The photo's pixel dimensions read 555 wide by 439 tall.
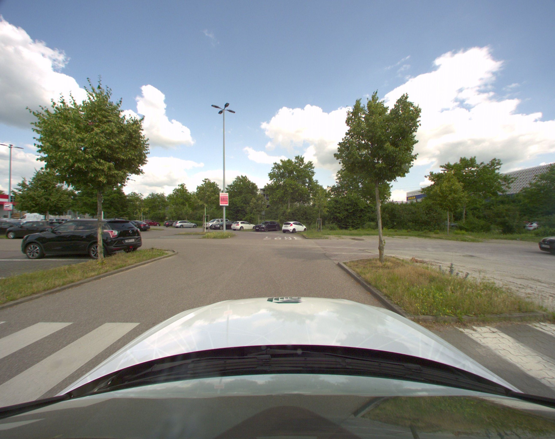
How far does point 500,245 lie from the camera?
1340cm

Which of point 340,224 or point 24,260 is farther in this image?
point 340,224

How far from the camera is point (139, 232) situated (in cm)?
963

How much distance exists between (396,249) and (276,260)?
21.3 feet

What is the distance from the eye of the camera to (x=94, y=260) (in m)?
7.17

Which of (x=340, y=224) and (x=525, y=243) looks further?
(x=340, y=224)

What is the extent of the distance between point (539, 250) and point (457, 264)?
30.3ft

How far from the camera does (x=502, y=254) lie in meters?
9.55

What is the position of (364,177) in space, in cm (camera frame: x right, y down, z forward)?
(253, -122, 629)

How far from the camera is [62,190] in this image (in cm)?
2128

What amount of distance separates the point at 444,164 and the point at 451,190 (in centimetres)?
1555

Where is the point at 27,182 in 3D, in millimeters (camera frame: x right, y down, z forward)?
(-24042, -3352, 19636)

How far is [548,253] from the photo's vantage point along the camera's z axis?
1038cm

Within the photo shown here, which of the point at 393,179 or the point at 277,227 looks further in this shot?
the point at 277,227

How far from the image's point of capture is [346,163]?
22.7ft

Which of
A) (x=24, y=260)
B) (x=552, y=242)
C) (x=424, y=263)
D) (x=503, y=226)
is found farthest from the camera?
(x=503, y=226)

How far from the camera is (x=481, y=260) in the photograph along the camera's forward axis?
306 inches

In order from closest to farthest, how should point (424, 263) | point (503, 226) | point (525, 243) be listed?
point (424, 263) → point (525, 243) → point (503, 226)

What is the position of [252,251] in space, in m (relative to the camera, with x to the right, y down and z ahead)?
(-1.33, 1.54, 9.72)

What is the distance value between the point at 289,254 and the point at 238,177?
5014 centimetres

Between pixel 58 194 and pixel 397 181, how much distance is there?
29.2 meters

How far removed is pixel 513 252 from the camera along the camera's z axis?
10.3 metres

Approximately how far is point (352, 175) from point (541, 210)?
6841 centimetres
